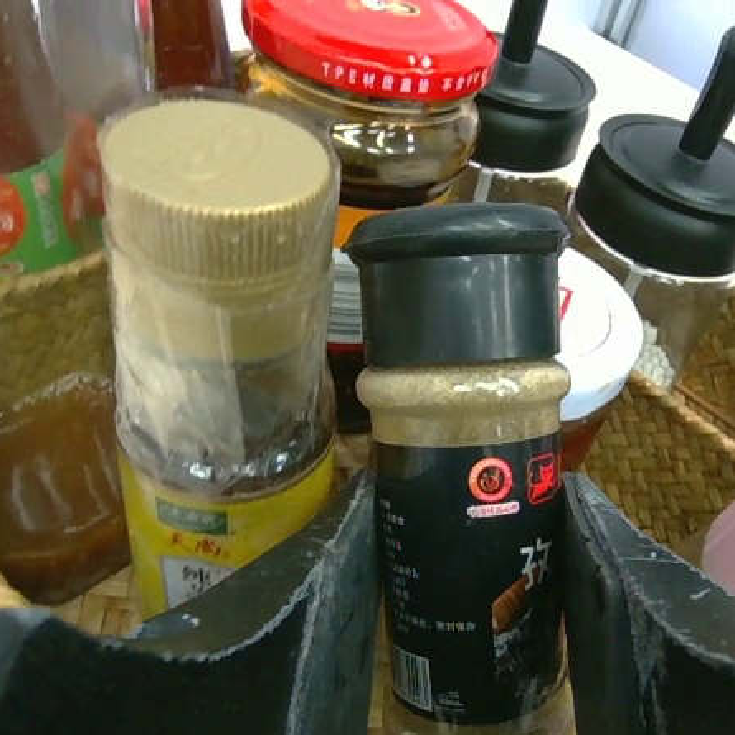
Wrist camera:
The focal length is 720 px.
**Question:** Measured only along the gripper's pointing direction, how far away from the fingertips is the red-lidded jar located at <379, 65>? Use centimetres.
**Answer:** 8.4 cm

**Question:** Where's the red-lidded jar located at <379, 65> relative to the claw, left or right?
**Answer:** left

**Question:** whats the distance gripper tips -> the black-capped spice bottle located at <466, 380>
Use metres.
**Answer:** 0.045 m

